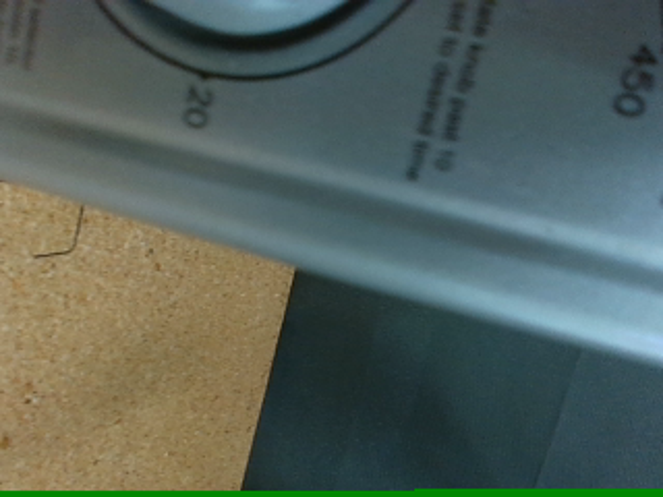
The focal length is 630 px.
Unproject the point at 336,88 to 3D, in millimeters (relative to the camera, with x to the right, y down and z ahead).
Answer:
(0, -15, 62)

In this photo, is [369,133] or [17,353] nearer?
[369,133]

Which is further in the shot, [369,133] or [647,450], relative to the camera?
[647,450]

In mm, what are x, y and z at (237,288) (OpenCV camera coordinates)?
(-59, 25, 362)

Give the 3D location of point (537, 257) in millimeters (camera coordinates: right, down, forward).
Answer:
(19, 1, 60)

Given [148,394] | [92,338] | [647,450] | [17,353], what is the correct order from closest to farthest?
[17,353] → [92,338] → [148,394] → [647,450]

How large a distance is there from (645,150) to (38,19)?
0.06 meters

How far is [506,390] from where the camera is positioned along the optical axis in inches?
16.15

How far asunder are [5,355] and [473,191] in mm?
197

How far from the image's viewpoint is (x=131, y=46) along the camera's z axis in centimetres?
6.6

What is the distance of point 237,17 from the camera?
6.4 cm

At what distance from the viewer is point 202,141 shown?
0.215 ft

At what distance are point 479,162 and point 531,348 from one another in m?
0.37

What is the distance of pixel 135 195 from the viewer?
0.07m

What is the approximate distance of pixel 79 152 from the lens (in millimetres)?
69

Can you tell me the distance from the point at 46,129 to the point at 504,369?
0.38 meters

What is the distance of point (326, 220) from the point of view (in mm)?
64

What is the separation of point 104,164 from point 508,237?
1.68 inches

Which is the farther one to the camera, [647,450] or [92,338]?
[647,450]

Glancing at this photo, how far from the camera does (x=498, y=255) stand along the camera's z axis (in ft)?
0.20

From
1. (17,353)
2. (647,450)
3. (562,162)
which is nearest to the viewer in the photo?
(562,162)

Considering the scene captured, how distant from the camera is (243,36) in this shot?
0.211 ft
